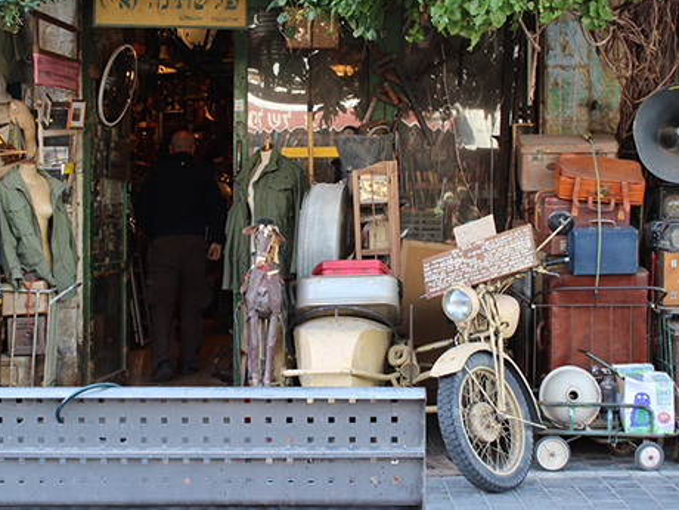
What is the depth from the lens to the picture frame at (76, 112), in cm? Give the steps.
Edges: (77, 100), (75, 128)
True size across the line of sight: about 25.3 cm
Size in the image = sqrt((77 - 75)^2 + (128 - 100)^2) = 28 px
Focal length: about 820 px
Depth = focal length * true size / size in the image = 820 * 25.3 / 28 = 740.9 cm
